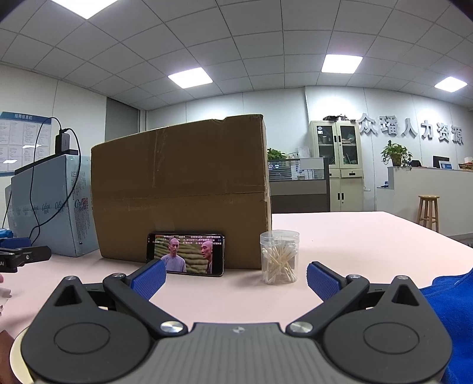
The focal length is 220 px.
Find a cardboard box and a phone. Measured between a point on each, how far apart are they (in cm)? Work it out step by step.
Cardboard box: pixel (199, 176), depth ~ 42.4 cm
Phone: pixel (186, 253), depth ~ 41.9 cm
Difference across the image ~ 15.3 cm
Depth difference = 42.4 - 41.9 = 0.5 cm
Total distance = sqrt(difference across the image**2 + depth difference**2) = sqrt(15.3**2 + 0.5**2) = 15.3 cm
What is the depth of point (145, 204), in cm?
45.8
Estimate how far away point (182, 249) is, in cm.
42.4
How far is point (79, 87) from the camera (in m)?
2.513
